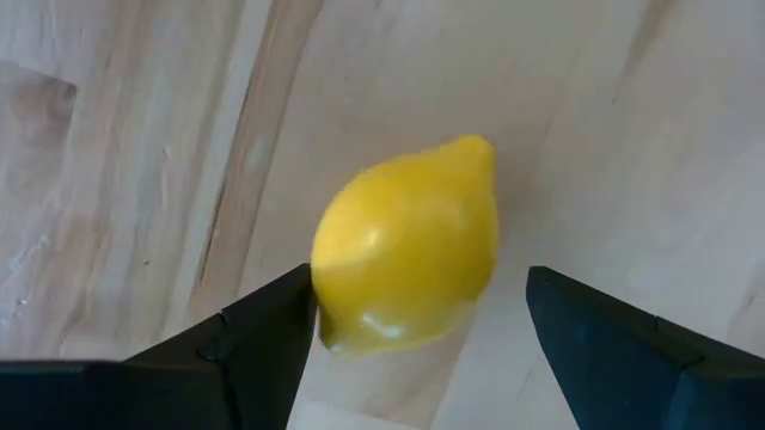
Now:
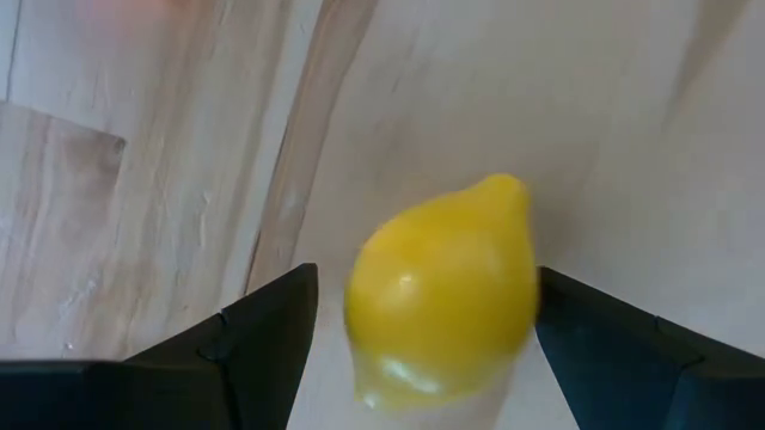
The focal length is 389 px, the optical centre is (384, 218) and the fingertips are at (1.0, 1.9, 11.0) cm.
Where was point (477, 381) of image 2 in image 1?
[440, 326]
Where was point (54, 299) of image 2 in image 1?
[4, 253]
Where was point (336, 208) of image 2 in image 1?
[302, 163]
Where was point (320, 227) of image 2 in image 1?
[286, 182]
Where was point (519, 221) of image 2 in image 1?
[485, 182]
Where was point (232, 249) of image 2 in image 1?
[195, 202]
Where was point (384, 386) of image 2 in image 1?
[350, 333]
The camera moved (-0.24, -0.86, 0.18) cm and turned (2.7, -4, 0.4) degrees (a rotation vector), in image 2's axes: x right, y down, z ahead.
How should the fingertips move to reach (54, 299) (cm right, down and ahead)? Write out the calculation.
In image 1: (4, 253)
Lens distortion: small
Corrected for the turn = (4, 253) rotated by (-2.7, 4, -0.4) degrees = (52, 271)
Parallax in y = 271 - 299 = -28 px
Pixels from centre = 271 - 218 = 53 px
Depth = (focal length * move down - pixels from centre * move ahead) / parallax = (389 * (-0.86) - 53 * 0.18) / (-28) = (-334.54 - 9.54) / (-28) = -344.08 / (-28) = 12.3 cm
Right of the camera ~ -10.6 cm
Down from the camera ~ 2.6 cm
Offset = (right, down, depth) - fingertips = (-10.6, 2.6, 12.3) - (1.0, 1.9, 11.0) = (-11.6, 0.7, 1.3) cm
Between the fingers? no
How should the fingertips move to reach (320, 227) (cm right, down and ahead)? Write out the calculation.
In image 1: (286, 182)
Lens distortion: small
Corrected for the turn = (286, 182) rotated by (-2.7, 4, -0.4) degrees = (315, 201)
Parallax in y = 201 - 227 = -26 px
Pixels from centre = 201 - 218 = -17 px
Depth = (focal length * move down - pixels from centre * move ahead) / parallax = (389 * (-0.86) - (-17) * 0.18) / (-26) = (-334.54 - (-3.06)) / (-26) = -331.48 / (-26) = 12.7 cm
Right of the camera = (x - centre x) * depth / focal length = (320 - 384) * 12.7 / 389 = -2.1 cm
Down from the camera = (y - centre y) * depth / focal length = (227 - 218) * 12.7 / 389 = 0.3 cm
Offset = (right, down, depth) - fingertips = (-2.1, 0.3, 12.7) - (1.0, 1.9, 11.0) = (-3.1, -1.6, 1.7) cm
Between the fingers? no
